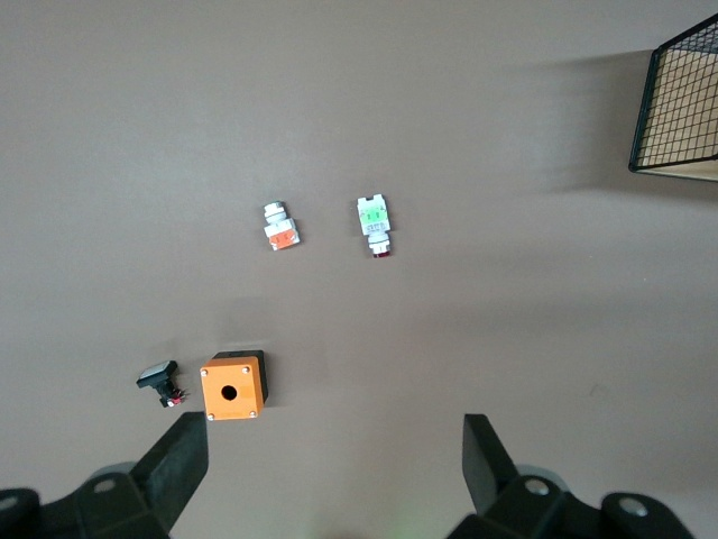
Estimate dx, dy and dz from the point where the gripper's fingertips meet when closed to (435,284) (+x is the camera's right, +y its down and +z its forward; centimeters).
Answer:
(11.5, -4.8, 45.9)

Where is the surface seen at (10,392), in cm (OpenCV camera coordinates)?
(-54.2, 18.2, 66.4)

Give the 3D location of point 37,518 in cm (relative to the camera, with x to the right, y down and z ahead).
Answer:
(-7.6, 5.7, 10.1)

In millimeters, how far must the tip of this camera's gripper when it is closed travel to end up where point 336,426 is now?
526

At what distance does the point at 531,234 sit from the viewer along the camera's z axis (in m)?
0.61

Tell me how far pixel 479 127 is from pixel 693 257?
0.36 meters

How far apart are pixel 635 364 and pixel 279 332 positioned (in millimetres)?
525

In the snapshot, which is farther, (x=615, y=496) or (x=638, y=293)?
(x=638, y=293)

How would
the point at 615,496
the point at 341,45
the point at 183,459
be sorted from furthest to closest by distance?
the point at 341,45
the point at 183,459
the point at 615,496

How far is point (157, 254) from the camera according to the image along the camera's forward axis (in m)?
0.62

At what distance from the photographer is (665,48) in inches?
21.45

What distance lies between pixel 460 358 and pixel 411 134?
328mm

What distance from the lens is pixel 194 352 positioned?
64.8 centimetres

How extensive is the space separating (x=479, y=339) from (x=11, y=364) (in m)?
0.71

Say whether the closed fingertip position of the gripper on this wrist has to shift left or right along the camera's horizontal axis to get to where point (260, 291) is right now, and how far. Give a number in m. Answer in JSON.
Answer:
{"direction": "left", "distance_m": 0.137}

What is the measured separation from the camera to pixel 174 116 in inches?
23.39

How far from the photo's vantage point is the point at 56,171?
2.000 feet

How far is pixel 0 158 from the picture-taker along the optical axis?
608mm

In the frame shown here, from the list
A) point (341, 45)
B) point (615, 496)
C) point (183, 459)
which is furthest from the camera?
point (341, 45)

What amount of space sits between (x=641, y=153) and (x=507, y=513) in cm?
62.8

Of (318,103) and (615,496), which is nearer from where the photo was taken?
(615,496)

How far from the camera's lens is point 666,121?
536 mm

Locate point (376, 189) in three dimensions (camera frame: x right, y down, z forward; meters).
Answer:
(0.019, -0.118, 0.604)

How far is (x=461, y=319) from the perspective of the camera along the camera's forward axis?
630 millimetres

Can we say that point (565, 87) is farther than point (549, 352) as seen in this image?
No

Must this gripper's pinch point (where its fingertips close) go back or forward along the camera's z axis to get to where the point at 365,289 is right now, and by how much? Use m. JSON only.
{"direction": "forward", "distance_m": 0.462}

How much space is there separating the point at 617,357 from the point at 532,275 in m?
0.18
